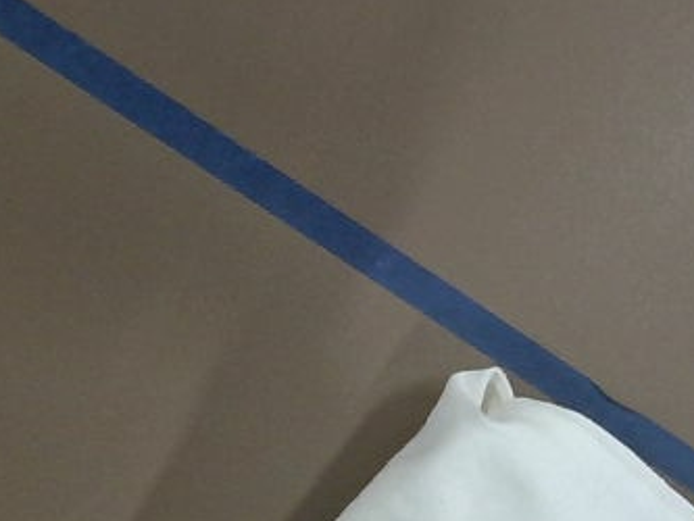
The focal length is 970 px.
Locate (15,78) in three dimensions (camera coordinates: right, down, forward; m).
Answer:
(-0.076, -0.042, 0.227)

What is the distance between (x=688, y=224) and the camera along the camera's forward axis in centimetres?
25.2

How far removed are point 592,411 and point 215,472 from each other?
96 mm

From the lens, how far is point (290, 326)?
23.4 cm

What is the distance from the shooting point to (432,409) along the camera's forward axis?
0.237 m

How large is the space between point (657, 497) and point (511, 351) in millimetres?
54

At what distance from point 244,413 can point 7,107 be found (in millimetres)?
89

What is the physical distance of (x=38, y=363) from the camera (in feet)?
0.735

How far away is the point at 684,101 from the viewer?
254mm

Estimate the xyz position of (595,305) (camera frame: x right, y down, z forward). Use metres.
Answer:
(0.064, 0.012, 0.247)

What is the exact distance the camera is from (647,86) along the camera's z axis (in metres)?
0.252

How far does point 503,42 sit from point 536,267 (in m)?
0.058

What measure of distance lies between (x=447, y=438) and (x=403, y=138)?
7.5 cm

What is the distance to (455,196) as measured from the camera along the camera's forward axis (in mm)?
242

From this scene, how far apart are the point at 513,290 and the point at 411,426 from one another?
43mm

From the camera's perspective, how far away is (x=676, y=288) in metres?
0.251

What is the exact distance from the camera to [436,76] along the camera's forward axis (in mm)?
243

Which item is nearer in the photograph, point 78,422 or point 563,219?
point 78,422

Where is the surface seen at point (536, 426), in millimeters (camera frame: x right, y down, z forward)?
(47, 41, 238)
